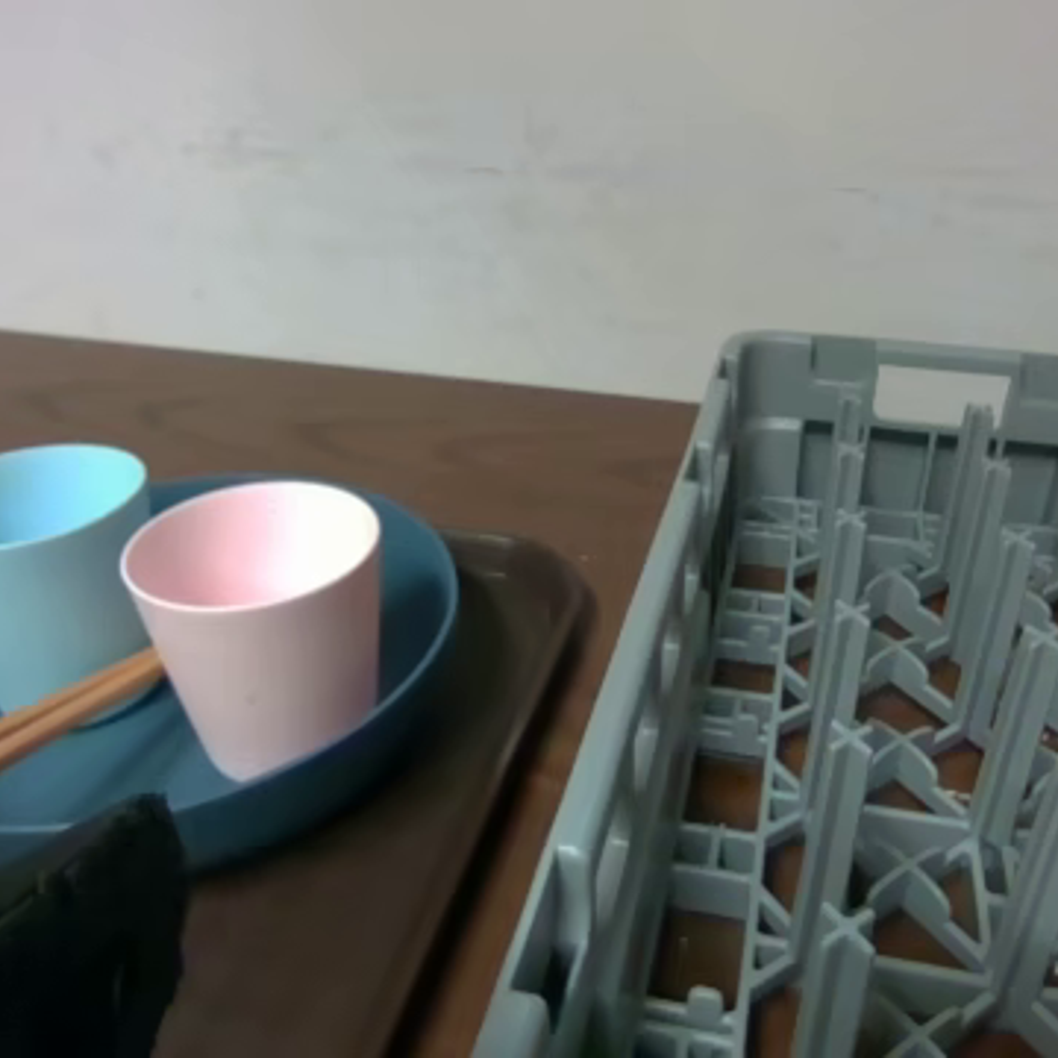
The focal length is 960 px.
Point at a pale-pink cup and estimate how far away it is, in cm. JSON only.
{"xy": [254, 562], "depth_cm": 32.4}
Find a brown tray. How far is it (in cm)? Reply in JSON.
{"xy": [312, 924], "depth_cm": 28.2}
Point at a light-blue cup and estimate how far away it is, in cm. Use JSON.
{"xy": [7, 577], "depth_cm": 28.9}
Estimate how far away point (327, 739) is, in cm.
30.8
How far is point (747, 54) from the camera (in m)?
0.526
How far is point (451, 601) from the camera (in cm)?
34.1
